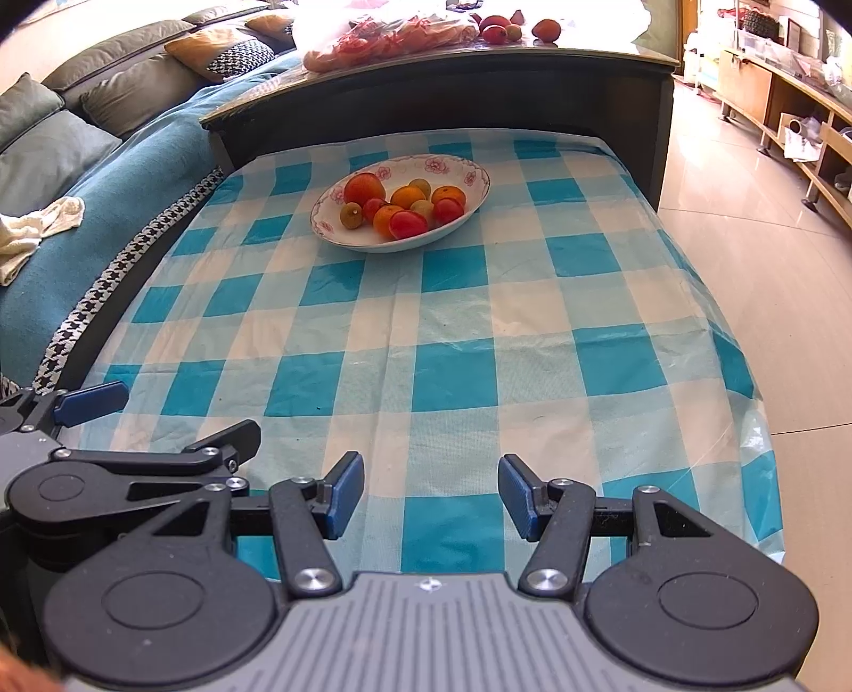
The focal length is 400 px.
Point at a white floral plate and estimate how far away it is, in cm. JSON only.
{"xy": [442, 169], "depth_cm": 40.8}
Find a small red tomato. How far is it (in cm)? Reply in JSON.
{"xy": [406, 224], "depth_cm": 32.4}
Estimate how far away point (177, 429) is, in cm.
27.3
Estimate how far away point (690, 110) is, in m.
1.298
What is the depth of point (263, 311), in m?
0.342
